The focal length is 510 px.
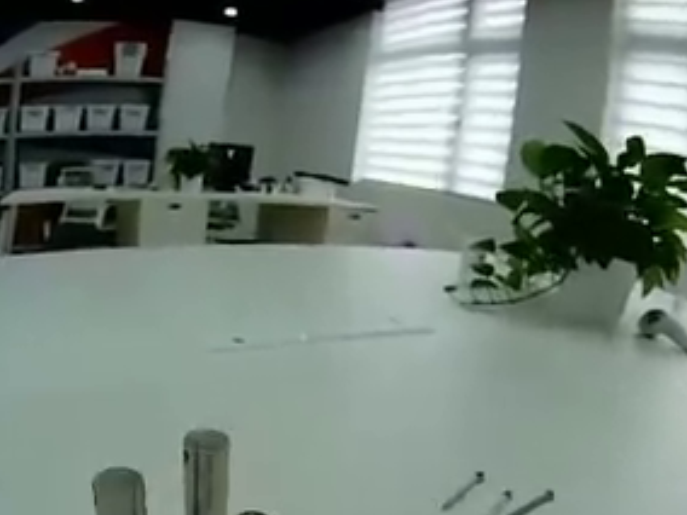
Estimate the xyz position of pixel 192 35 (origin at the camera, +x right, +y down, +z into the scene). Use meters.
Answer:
(-1.565, -2.540, 5.116)

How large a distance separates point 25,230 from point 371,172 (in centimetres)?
318.9

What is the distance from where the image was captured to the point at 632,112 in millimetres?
2367

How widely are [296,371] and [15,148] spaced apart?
5.048 m

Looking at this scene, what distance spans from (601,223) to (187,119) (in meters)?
5.059

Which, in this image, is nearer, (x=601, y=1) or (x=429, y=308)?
(x=429, y=308)

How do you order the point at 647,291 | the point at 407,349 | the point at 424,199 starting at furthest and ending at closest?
the point at 424,199 > the point at 647,291 > the point at 407,349

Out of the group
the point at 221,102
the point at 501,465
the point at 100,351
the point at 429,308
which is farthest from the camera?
the point at 221,102

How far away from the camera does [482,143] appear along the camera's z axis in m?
3.302

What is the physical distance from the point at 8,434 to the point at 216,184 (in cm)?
346.1

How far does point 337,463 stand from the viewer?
0.302 m

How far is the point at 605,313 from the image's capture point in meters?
0.837

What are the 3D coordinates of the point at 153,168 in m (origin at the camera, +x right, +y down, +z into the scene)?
(-1.920, -1.007, 5.037)

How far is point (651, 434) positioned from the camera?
41.2 centimetres

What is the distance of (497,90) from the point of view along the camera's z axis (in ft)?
10.505

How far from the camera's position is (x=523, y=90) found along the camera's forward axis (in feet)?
9.701

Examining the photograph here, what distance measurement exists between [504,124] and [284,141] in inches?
115.83

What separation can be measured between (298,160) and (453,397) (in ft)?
16.460

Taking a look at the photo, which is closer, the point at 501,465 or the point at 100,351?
the point at 501,465

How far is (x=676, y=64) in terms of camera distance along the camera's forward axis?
212.8cm

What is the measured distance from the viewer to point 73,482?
0.239 meters

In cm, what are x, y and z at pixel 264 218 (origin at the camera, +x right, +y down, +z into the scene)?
(-64.9, -33.7, 428.3)

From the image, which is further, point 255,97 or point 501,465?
point 255,97
